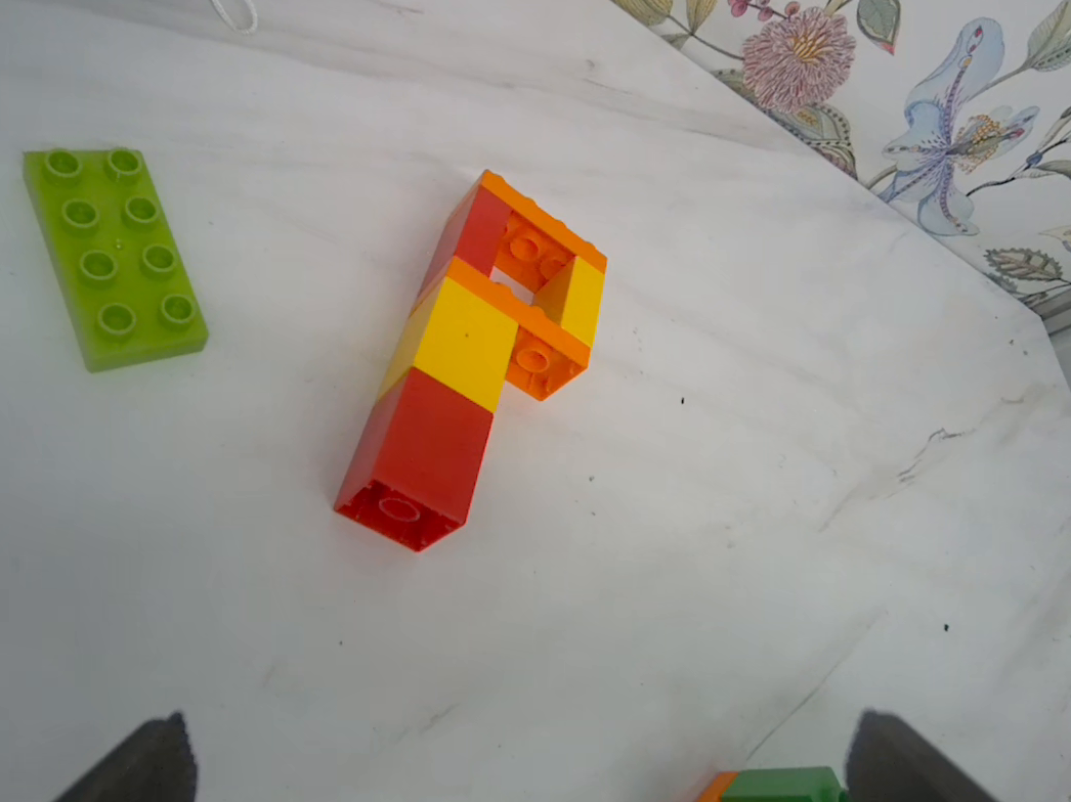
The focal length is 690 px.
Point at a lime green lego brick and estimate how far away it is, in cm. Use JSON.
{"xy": [120, 267], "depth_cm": 19.9}
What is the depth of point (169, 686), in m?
0.173
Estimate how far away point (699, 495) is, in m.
0.314
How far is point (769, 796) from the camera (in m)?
0.222
